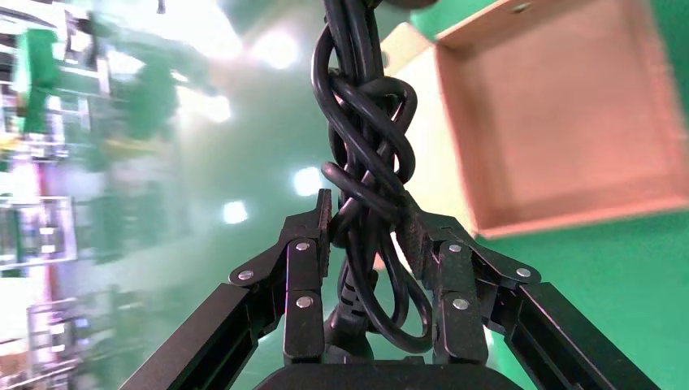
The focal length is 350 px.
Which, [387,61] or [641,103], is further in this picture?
[387,61]

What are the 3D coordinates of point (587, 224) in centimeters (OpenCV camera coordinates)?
(26.2, 2.7, 37.9)

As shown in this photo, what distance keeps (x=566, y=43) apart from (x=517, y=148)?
4.70 inches

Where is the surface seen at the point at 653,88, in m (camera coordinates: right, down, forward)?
(0.294, -0.106, 0.335)

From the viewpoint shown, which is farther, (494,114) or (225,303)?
(494,114)

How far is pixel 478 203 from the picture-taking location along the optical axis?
418 mm

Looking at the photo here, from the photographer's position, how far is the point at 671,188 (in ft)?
1.081

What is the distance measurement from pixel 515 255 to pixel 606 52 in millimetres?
236

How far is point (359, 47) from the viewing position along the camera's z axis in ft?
0.445

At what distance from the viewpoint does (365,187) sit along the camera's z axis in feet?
0.486

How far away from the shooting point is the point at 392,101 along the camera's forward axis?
148mm

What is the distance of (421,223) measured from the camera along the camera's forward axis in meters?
0.139

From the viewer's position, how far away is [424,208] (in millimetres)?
472

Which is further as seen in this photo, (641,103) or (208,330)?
(641,103)

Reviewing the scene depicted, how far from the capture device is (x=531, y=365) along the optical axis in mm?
102

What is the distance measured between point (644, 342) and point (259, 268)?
1.400 feet

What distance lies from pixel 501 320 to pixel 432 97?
0.359m
